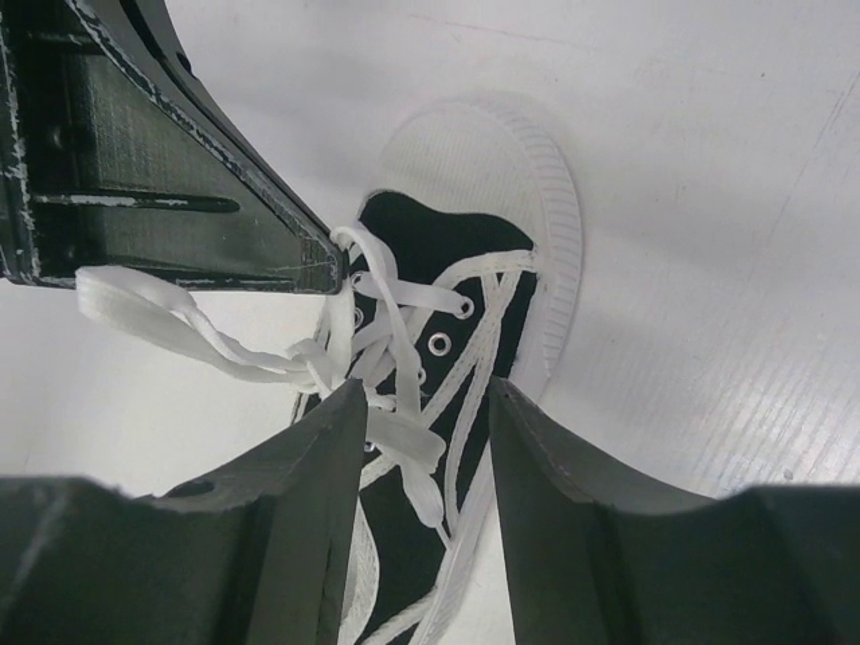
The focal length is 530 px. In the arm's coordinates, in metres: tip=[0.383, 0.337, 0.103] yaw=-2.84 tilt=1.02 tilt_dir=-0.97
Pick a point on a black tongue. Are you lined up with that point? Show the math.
Black tongue: pixel (427, 241)
Spot straight below the gripper: (478, 386)
Error right in the image ≈ -0.022 m
Error up in the image ≈ 0.055 m
Image right, in the arm's axes = (cos(yaw), sin(yaw)) = (cos(-2.84), sin(-2.84)) = (-0.955, -0.297)
Image up, in the arm's axes = (-sin(yaw), cos(yaw)) = (0.297, -0.955)
Move = error right × image right + error up × image up = -0.022 × (-0.955, -0.297) + 0.055 × (0.297, -0.955) = (0.037, -0.046) m
Target = tip + move = (0.383, 0.337) + (0.037, -0.046) = (0.420, 0.291) m
Distance to move = √(0.037² + (-0.046)²) = 0.059 m
Lined up (within 0.02 m)? 0.059 ≥ 0.02, so no
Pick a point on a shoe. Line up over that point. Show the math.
Shoe: pixel (458, 296)
Spot straight below the gripper: (478, 386)
Error right in the image ≈ -0.007 m
Error up in the image ≈ 0.031 m
Image right, in the arm's axes = (cos(yaw), sin(yaw)) = (cos(-2.84), sin(-2.84)) = (-0.955, -0.297)
Image up, in the arm's axes = (-sin(yaw), cos(yaw)) = (0.297, -0.955)
Move = error right × image right + error up × image up = -0.007 × (-0.955, -0.297) + 0.031 × (0.297, -0.955) = (0.016, -0.028) m
Target = tip + move = (0.383, 0.337) + (0.016, -0.028) = (0.399, 0.309) m
Distance to move = √(0.016² + (-0.028)²) = 0.032 m
Lined up already (within 0.02 m)? 0.032 ≥ 0.02, so no
